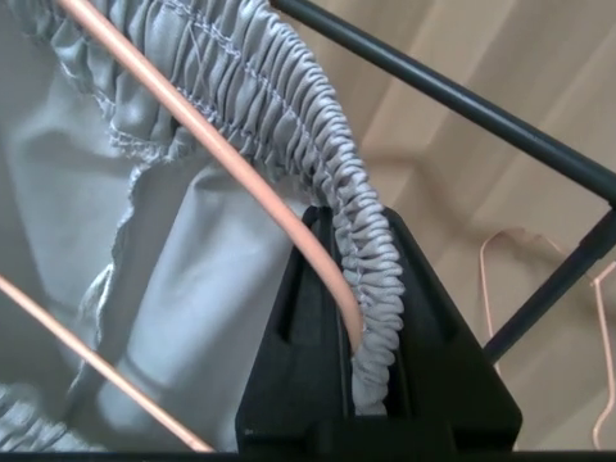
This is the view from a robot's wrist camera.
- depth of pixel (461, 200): 0.609 metres.
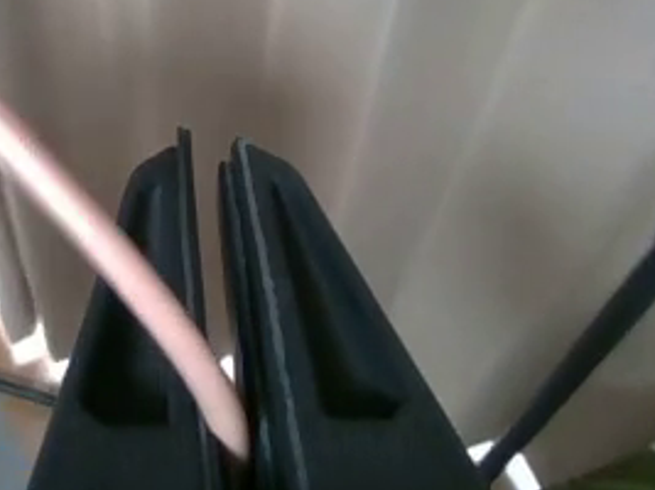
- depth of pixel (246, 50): 0.688 metres.
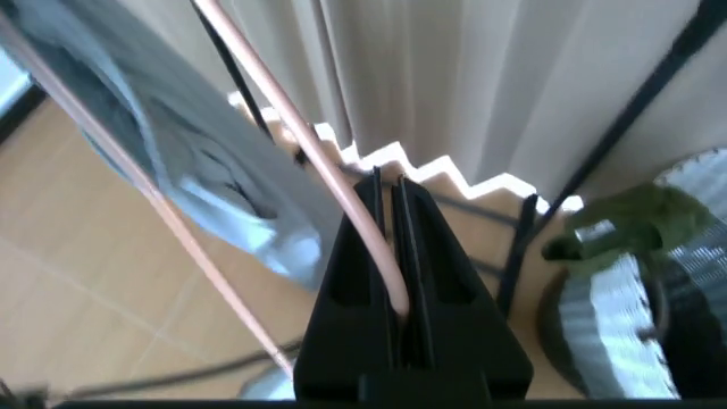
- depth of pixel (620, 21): 0.578 metres.
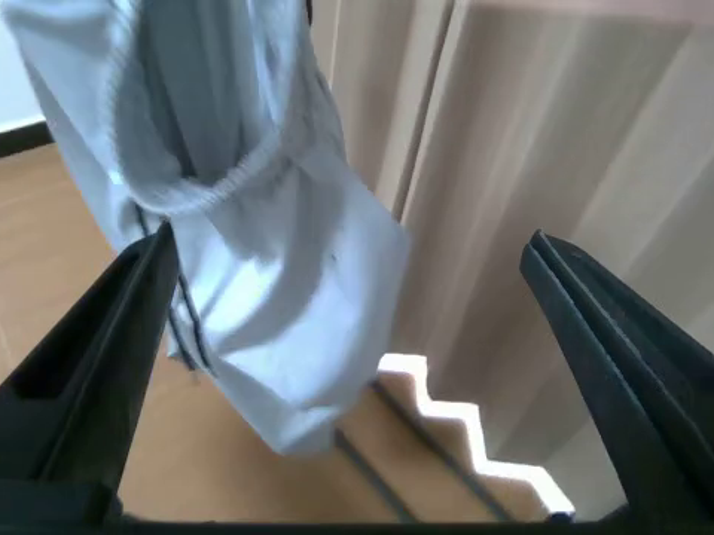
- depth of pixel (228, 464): 1.025 metres.
